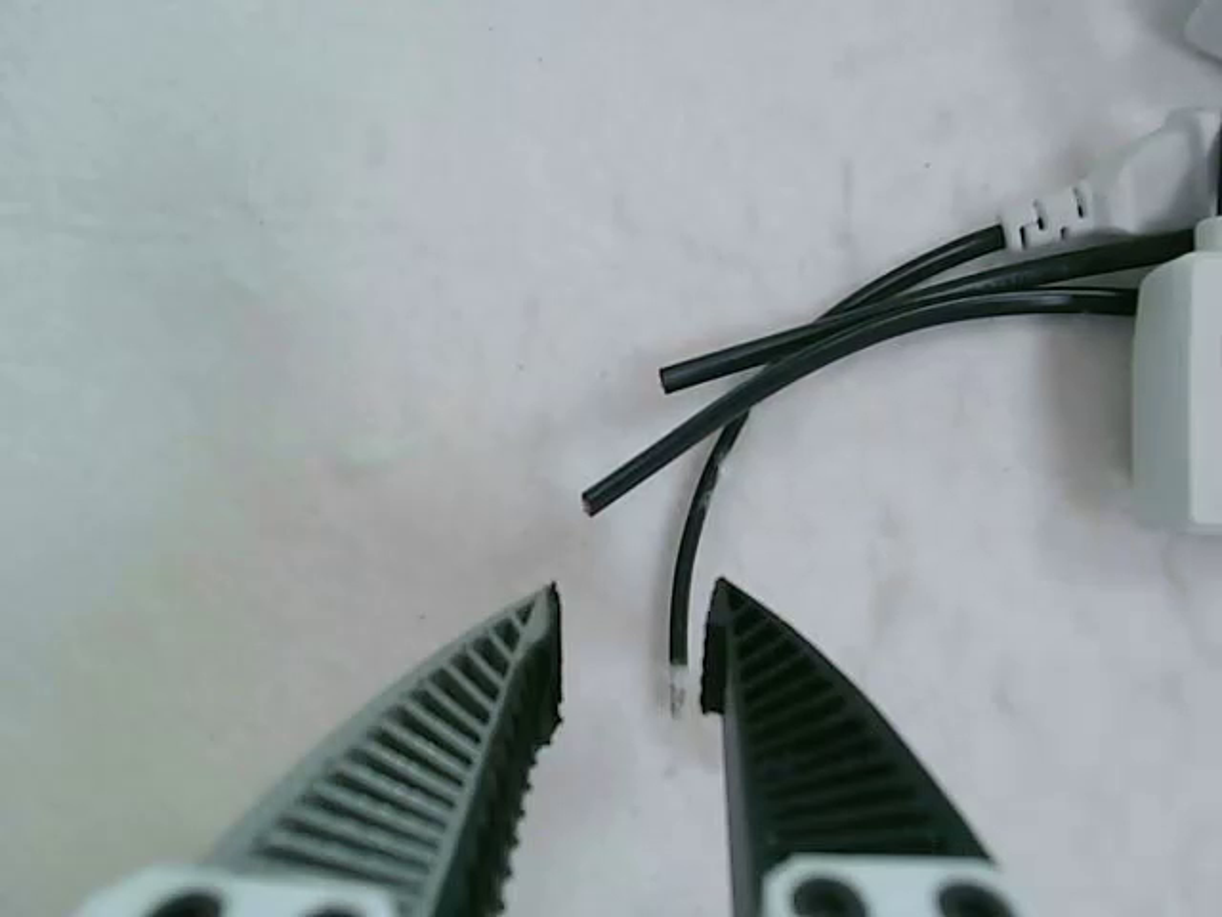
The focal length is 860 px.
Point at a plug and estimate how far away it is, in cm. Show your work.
Position in the image: (1177, 342)
Edges: (1177, 260), (1177, 530)
Size in the image = 530 - 260 = 270 px
Real size ~ 4.7 cm
Distance from the camera = focal length * real size / size in the image = 860 * 4.7 / 270 = 15.0 cm
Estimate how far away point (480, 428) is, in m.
0.18
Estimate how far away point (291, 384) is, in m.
0.19
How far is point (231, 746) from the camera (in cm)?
18.2
